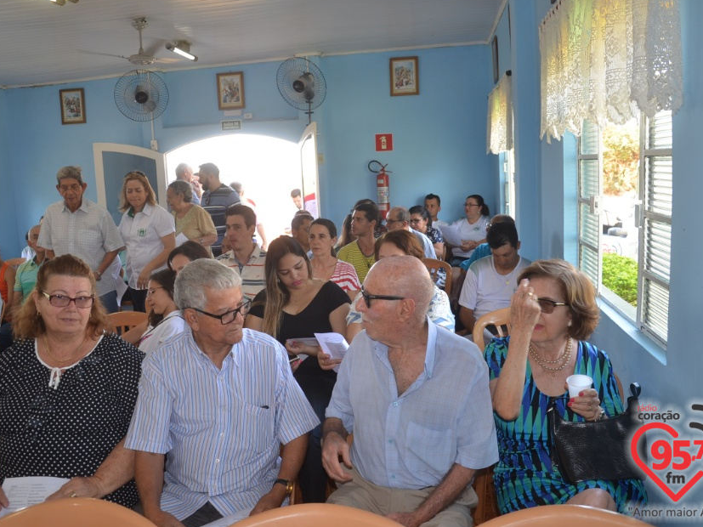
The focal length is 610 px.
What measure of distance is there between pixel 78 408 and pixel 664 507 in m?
2.00

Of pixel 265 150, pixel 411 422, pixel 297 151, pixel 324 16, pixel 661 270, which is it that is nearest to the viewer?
pixel 411 422

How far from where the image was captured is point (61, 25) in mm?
6132

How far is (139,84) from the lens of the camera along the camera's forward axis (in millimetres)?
8328

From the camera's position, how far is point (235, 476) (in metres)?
1.98

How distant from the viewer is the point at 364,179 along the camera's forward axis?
8533mm

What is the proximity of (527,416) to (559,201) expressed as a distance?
2.50 m

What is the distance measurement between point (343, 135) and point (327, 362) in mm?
6330

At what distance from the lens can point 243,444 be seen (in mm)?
1982

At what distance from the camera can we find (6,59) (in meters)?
7.57

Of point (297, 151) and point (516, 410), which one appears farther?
point (297, 151)

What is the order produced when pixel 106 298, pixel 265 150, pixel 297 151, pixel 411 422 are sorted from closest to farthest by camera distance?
pixel 411 422 → pixel 106 298 → pixel 297 151 → pixel 265 150

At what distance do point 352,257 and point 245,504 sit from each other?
9.18 ft

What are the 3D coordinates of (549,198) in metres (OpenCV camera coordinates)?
(1.45, -0.48, 4.49)

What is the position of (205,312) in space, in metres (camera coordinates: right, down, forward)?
(-0.48, 0.16, 2.00)

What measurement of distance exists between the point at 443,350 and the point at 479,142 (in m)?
6.90

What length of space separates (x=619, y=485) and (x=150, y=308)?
2.20 meters

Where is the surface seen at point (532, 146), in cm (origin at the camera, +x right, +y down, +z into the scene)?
(149, -96, 506)

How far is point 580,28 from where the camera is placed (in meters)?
2.84

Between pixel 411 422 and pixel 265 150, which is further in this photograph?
pixel 265 150

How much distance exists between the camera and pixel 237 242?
3.87 meters

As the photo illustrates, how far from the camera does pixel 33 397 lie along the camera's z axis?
6.66ft

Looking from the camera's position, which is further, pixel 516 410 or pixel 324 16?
pixel 324 16
